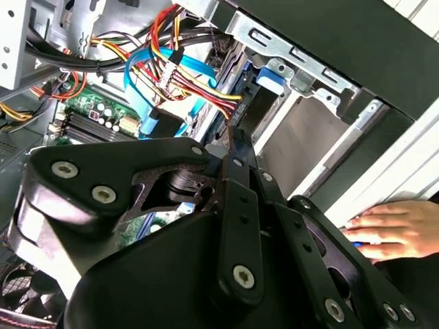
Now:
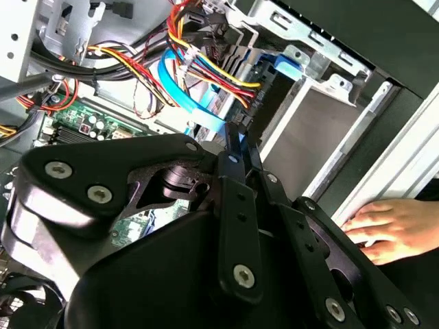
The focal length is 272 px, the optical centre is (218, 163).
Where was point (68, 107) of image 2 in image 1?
[79, 94]
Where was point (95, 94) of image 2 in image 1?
[103, 82]
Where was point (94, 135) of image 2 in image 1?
[102, 121]
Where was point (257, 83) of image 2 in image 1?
[238, 95]
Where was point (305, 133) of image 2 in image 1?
[305, 133]
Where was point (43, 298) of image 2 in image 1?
hidden
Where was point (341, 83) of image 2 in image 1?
[328, 97]
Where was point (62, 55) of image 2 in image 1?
[67, 48]
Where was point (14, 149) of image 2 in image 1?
[34, 130]
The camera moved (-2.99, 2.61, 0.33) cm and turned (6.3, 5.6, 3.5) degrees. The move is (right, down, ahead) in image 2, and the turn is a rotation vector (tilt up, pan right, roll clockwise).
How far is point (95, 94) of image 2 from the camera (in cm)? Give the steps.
In image 1: (103, 82)
Lens distortion: small
Without the rotation = (103, 82) rotated by (-6.3, -5.6, -3.5) degrees = (70, 119)
Disparity in x = 70 − 95 = -25 px
Pixels from centre = 70 − 218 = -148 px
Depth = (focal length × move right − pixels from centre × move ahead) ÷ disparity = (272 × (-2.99) − (-148) × 0.33) ÷ (-25) = (-813.28 − (-48.84)) ÷ (-25) = -764.44 ÷ (-25) = 30.6 cm
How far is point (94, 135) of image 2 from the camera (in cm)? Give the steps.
In image 1: (102, 121)
Lens distortion: small
Without the rotation = (102, 121) rotated by (-6.3, -5.6, -3.5) degrees = (69, 158)
Disparity in x = 69 − 94 = -25 px
Pixels from centre = 69 − 218 = -149 px
Depth = (focal length × move right − pixels from centre × move ahead) ÷ disparity = (272 × (-2.99) − (-149) × 0.33) ÷ (-25) = (-813.28 − (-49.17)) ÷ (-25) = -764.11 ÷ (-25) = 30.6 cm
